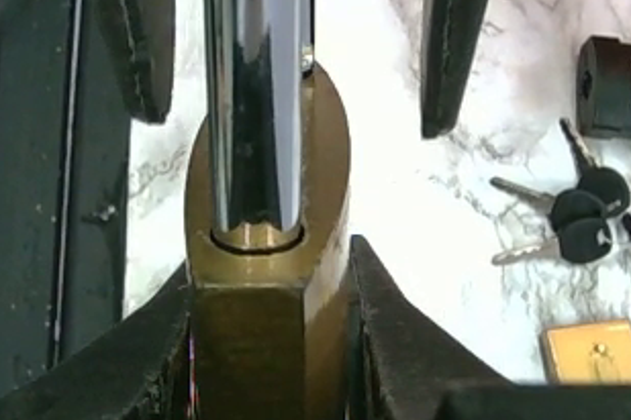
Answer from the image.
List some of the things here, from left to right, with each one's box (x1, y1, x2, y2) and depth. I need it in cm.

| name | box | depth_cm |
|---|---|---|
| black key | [492, 218, 615, 265] | 42.7 |
| black key | [547, 188, 606, 234] | 43.1 |

